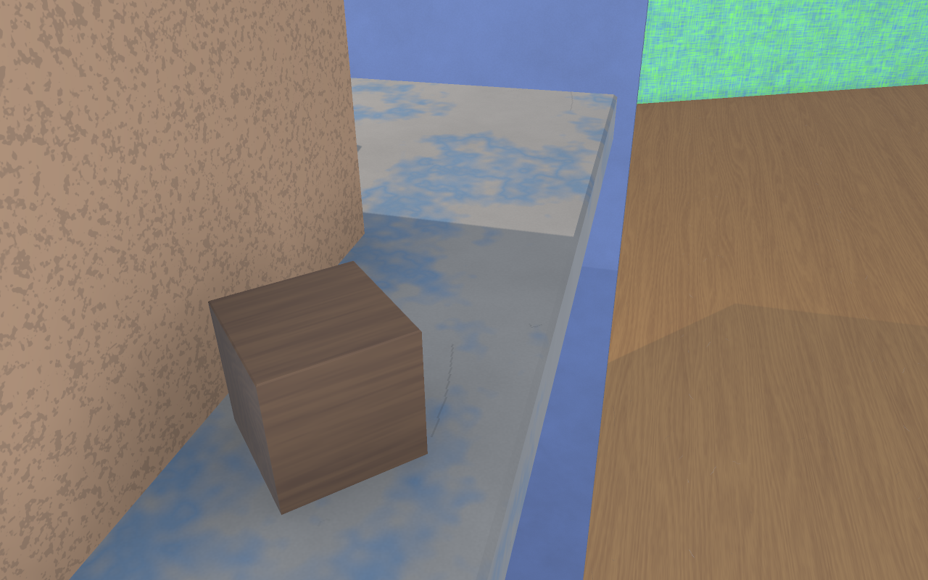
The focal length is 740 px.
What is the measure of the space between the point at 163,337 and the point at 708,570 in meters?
0.996

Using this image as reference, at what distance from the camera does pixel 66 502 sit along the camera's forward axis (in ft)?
0.498

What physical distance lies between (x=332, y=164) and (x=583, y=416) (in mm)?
449

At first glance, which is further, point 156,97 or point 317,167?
point 317,167

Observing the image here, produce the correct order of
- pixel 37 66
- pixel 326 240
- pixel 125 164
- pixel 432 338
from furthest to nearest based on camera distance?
pixel 326 240 → pixel 432 338 → pixel 125 164 → pixel 37 66

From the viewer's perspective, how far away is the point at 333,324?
0.552 feet

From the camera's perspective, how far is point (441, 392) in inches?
8.12

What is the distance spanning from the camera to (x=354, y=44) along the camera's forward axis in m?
0.528

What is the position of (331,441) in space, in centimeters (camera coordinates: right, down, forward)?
(-3.0, 3.4, 16.7)

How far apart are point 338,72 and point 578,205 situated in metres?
0.115

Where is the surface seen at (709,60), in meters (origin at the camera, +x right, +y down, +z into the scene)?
(0.893, -0.835, 2.706)

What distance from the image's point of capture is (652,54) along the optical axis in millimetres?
2656

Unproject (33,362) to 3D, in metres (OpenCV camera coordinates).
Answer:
(-0.080, 0.014, 0.139)

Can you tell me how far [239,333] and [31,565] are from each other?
5.9cm

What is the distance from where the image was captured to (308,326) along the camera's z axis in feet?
0.550

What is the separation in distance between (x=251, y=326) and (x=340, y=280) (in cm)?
2.6

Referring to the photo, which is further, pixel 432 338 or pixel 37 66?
pixel 432 338

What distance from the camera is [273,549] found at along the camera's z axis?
0.162 meters

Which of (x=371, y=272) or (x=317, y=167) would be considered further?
(x=371, y=272)

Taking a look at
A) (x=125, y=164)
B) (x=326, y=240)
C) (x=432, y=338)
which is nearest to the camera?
(x=125, y=164)

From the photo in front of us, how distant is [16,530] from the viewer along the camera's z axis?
0.459 ft

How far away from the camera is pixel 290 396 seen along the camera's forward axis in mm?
155

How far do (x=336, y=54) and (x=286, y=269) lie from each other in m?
0.074
